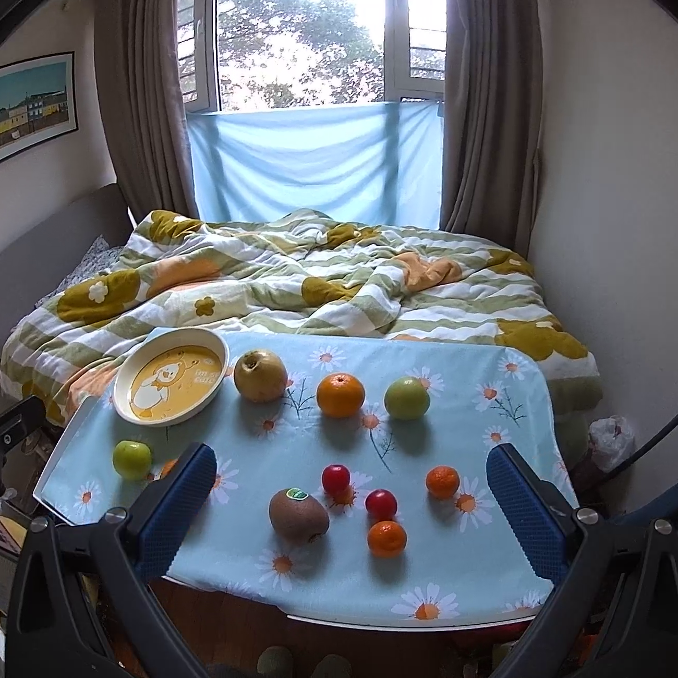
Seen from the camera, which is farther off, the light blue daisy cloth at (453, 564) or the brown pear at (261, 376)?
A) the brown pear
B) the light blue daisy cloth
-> A
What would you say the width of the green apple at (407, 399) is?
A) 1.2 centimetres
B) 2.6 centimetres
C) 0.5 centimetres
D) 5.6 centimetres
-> D
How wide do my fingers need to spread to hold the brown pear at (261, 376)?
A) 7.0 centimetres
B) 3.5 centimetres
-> A
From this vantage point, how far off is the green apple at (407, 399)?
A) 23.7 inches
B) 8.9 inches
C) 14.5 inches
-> C
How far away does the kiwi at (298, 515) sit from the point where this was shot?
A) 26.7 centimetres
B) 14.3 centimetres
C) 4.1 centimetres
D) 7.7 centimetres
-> A
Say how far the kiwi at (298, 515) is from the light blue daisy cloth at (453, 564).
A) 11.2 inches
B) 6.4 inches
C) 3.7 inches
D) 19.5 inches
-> B
